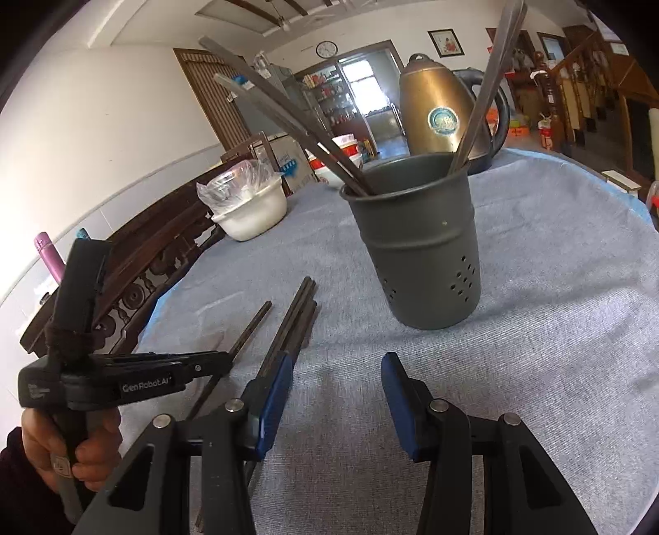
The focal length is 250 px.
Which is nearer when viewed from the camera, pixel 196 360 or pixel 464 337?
pixel 464 337

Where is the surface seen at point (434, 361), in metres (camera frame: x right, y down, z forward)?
(0.062, 0.043, 0.142)

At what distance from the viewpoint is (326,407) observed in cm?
15.0

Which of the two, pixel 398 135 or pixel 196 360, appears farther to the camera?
pixel 398 135

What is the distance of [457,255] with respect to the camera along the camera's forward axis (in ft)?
0.415

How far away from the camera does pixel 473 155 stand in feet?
1.063

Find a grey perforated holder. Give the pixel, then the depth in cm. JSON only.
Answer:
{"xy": [416, 243], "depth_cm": 12.3}

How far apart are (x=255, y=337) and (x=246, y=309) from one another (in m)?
0.063

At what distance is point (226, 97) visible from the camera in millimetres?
2136

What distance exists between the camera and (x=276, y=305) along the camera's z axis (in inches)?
10.52

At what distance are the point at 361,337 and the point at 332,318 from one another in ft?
0.126

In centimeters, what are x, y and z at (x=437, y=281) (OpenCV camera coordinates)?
(5.9, -0.5, 13.6)

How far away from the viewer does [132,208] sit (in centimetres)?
120.7

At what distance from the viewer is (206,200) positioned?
47.8cm

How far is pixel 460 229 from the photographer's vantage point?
119 millimetres

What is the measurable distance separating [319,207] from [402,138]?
15.076 feet
